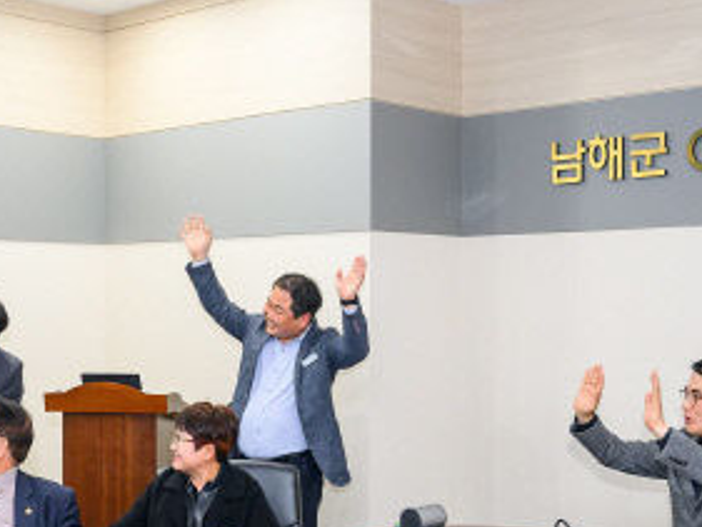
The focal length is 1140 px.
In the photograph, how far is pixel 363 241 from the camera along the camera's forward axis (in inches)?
215

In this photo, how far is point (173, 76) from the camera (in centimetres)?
635

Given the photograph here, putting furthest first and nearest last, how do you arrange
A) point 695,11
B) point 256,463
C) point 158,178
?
1. point 158,178
2. point 695,11
3. point 256,463

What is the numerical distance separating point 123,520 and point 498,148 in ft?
10.1

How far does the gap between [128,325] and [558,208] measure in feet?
8.26

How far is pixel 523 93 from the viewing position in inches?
230

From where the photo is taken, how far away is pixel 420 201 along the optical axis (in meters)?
5.74

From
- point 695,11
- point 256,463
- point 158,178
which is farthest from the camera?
point 158,178

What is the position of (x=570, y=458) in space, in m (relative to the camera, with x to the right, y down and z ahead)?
(1.07, 0.95, 5.59)

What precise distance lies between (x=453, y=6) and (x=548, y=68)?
65cm

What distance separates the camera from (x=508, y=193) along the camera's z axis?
587 cm

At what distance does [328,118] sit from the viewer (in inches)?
221

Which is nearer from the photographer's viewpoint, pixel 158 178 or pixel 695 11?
pixel 695 11

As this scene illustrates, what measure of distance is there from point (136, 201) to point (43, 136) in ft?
2.07

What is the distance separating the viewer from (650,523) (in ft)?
17.5

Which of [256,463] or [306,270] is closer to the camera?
[256,463]

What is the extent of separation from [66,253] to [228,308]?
1835 millimetres

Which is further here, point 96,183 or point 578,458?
point 96,183

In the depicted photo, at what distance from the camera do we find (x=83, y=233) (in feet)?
21.6

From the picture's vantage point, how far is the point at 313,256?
5643 millimetres

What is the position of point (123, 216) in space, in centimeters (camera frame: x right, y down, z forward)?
(-132, -27, 658)

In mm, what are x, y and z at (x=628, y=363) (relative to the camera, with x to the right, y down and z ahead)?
(1304, 473, 5420)

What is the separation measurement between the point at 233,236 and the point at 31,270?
1.23 m
